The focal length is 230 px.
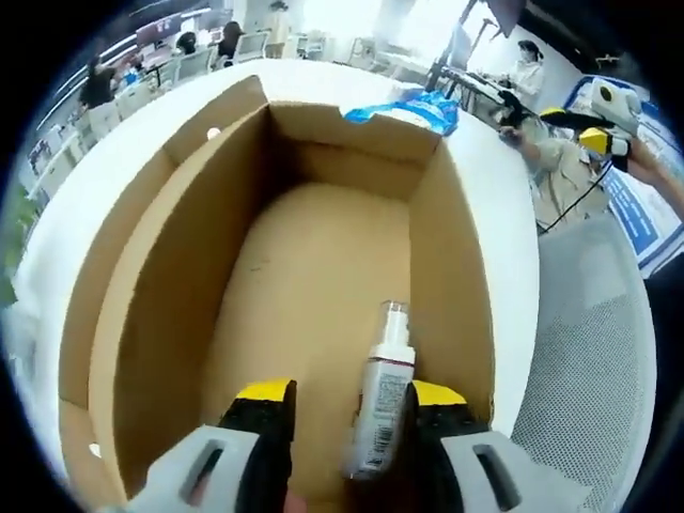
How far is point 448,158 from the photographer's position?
140 mm

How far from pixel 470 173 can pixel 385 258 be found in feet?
0.816

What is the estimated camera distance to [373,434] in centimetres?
10.6

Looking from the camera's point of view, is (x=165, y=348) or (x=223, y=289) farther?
(x=223, y=289)

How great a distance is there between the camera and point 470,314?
0.101 m

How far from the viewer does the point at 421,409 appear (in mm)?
76

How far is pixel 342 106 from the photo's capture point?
337 mm

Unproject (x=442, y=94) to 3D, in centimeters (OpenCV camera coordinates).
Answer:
(20.1, -40.3, 34.3)

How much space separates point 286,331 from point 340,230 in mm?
98

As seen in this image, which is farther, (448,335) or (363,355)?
(363,355)

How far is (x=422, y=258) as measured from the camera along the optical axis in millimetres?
168

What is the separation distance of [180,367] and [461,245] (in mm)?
186

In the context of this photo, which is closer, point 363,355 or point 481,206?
point 363,355

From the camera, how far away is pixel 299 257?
0.179 m

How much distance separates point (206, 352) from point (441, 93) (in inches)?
23.47

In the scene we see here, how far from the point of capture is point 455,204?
127 mm

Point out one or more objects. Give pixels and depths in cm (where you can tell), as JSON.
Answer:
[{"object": "small bottle", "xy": [381, 407]}, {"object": "open shoe box", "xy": [322, 267], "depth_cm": 17.8}]

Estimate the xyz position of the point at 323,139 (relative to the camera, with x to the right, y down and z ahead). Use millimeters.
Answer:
(-25, -120, 169)
